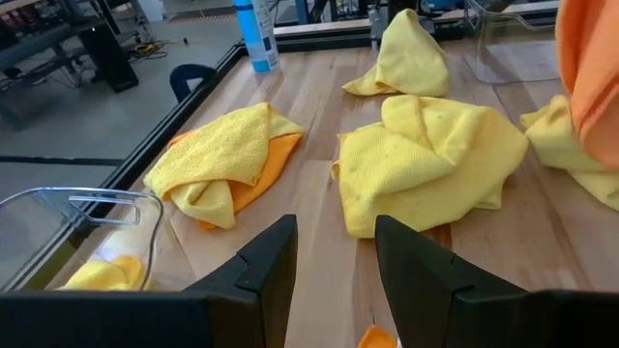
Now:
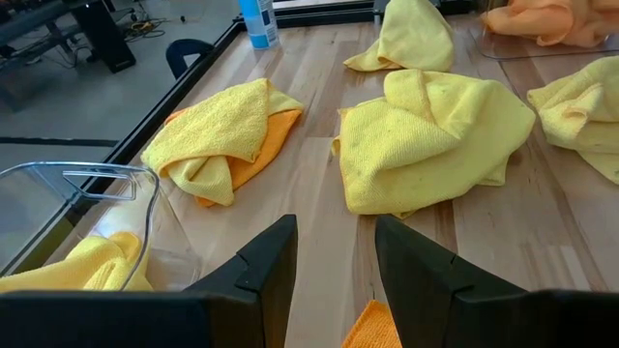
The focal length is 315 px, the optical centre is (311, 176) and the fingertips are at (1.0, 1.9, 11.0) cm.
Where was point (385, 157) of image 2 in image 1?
[383, 182]
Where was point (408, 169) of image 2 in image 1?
[406, 194]
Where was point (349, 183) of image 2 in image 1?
[349, 207]
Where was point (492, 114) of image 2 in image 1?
[487, 140]
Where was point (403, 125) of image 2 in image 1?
[401, 150]
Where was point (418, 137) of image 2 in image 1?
[415, 162]
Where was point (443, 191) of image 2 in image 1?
[440, 215]
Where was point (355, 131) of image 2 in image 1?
[354, 156]
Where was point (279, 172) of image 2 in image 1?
[279, 196]
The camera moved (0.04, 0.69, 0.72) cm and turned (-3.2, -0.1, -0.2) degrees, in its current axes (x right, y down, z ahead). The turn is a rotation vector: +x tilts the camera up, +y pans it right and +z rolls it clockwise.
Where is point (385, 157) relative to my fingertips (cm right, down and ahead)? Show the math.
Match in image 1: (383, 182)
Lens distortion: small
Without the rotation = (383, 182) rotated by (3.2, 0.1, 0.2) degrees = (384, 165)
Parallax in y = 165 − 157 = 8 px, too small to triangulate
Depth by eye ≈ 27.2 cm
Right of the camera = (x − centre x) × depth ÷ focal length = (385 − 311) × 27.2 ÷ 315 = 6.4 cm
Down from the camera = (y − centre y) × depth ÷ focal length = (157 − 176) × 27.2 ÷ 315 = -1.6 cm
From the fingertips = (right, down, depth) − fingertips = (6.4, -1.6, 27.2) − (1.0, 1.9, 11.0) = (5.4, -3.5, 16.2) cm
Between the fingers? no
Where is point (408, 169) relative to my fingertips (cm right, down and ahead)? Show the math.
Match in image 1: (406, 194)
Lens distortion: small
Without the rotation = (406, 194) rotated by (3.2, 0.1, 0.2) degrees = (406, 177)
Parallax in y = 177 − 169 = 8 px, too small to triangulate
Depth by eye ≈ 28.0 cm
Right of the camera = (x − centre x) × depth ÷ focal length = (408 − 311) × 28.0 ÷ 315 = 8.6 cm
Down from the camera = (y − centre y) × depth ÷ focal length = (169 − 176) × 28.0 ÷ 315 = -0.6 cm
From the fingertips = (right, down, depth) − fingertips = (8.6, -0.6, 28.0) − (1.0, 1.9, 11.0) = (7.6, -2.5, 17.0) cm
Between the fingers? no
